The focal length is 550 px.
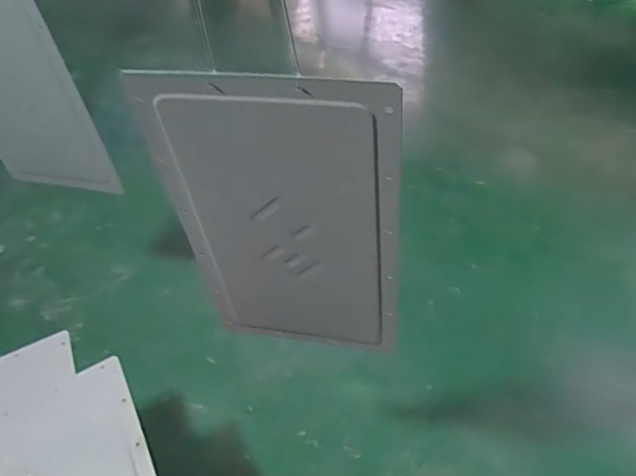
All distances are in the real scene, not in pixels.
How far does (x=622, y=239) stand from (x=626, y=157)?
0.353 meters

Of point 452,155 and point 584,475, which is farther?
point 452,155

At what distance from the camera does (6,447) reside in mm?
1014

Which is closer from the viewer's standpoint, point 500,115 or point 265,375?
point 265,375

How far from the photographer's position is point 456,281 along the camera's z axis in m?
1.723

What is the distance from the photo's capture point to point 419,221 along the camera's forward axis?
1.861 metres

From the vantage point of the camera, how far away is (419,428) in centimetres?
145.2

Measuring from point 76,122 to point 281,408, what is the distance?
0.896 m

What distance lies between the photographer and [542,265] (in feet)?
5.698

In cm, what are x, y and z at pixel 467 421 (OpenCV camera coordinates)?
(40.7, 49.9, 148.2)

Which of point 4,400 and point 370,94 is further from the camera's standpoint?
point 4,400

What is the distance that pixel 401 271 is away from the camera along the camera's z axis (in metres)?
1.711

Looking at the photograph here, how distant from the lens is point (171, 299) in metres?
1.765

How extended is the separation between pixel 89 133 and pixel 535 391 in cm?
132.8

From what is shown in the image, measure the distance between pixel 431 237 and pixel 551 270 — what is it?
0.386 meters

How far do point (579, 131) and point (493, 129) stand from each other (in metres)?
0.335

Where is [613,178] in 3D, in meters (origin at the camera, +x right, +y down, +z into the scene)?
(0.991, -0.201, 1.834)

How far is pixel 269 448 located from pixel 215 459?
0.461 ft

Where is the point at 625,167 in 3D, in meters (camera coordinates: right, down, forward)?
(1.048, -0.242, 1.859)

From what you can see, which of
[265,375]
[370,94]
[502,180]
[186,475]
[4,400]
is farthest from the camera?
[502,180]

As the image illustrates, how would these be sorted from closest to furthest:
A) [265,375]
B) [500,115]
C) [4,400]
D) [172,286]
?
[4,400], [265,375], [172,286], [500,115]

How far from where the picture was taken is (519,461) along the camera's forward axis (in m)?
1.422

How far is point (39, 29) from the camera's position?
96.4 centimetres
